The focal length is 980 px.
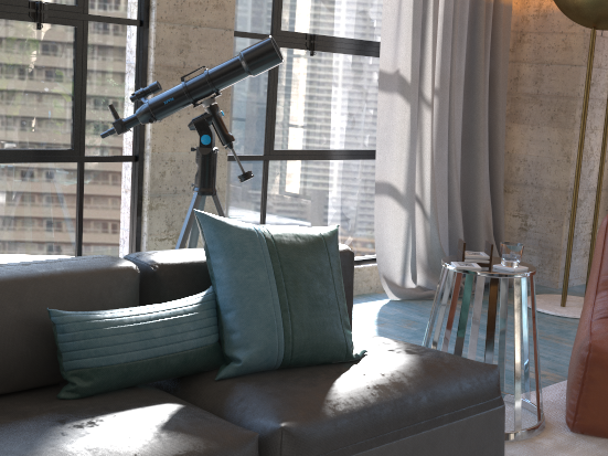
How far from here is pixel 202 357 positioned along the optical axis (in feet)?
9.31

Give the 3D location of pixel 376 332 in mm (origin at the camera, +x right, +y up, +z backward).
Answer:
(370, -532, -4942)

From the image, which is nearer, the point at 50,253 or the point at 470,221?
the point at 50,253

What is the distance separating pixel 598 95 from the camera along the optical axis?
6.29m

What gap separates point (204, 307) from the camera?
2888 millimetres

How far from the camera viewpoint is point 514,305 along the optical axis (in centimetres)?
351

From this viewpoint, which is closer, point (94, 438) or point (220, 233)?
point (94, 438)

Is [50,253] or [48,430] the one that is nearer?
[48,430]

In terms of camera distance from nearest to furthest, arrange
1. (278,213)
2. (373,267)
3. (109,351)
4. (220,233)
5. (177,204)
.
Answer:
(109,351)
(220,233)
(177,204)
(278,213)
(373,267)

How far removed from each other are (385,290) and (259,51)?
2.11 meters

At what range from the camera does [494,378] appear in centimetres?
319

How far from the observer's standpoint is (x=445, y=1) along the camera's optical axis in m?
5.66

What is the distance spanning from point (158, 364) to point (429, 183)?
3182 millimetres

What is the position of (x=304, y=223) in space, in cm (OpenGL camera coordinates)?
(0, 2, -550)

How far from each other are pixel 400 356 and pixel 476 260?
65cm

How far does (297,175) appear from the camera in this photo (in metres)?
5.41

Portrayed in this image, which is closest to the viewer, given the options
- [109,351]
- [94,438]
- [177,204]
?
[94,438]

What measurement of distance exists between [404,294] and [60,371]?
322 cm

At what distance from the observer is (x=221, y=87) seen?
4.05 meters

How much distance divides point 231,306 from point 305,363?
0.93 feet

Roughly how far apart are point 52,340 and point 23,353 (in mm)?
85

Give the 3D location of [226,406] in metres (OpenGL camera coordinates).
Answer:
(-0.21, -0.49, -2.71)

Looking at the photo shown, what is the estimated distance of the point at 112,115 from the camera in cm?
415
